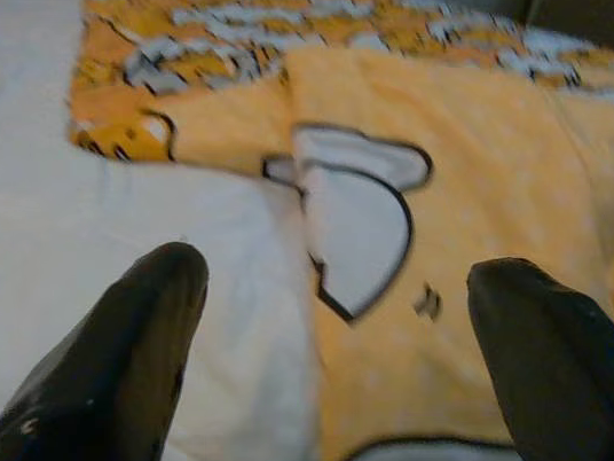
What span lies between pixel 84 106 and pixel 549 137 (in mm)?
428

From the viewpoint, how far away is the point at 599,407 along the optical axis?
0.061 metres

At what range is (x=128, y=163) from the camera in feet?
1.289

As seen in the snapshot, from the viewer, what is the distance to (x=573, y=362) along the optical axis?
6.6 cm

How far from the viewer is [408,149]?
35.0cm

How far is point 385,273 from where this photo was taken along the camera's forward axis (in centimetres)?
28.6

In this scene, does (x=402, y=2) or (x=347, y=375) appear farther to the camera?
(x=402, y=2)

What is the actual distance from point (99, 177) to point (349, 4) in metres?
0.798

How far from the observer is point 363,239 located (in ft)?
0.981

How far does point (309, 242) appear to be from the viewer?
29.7 centimetres

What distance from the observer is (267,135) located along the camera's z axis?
1.250 ft

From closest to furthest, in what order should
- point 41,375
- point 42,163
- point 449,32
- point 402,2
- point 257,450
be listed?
point 41,375, point 257,450, point 42,163, point 449,32, point 402,2

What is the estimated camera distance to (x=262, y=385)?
0.821 feet

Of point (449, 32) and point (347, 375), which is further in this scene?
point (449, 32)

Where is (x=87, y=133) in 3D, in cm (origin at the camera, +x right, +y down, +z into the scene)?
(-20.0, -8.8, 42.1)

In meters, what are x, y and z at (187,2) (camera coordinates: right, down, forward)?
(-0.232, -0.441, 0.900)

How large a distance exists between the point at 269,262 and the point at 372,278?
0.067 metres

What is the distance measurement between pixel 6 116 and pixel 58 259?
0.854 feet

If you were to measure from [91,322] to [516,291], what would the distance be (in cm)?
7.2

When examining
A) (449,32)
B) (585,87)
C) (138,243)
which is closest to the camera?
(138,243)

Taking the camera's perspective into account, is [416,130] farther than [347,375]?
Yes

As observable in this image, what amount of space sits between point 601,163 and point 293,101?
0.769 feet

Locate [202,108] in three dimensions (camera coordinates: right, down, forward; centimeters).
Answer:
(-9.6, -11.2, 42.7)
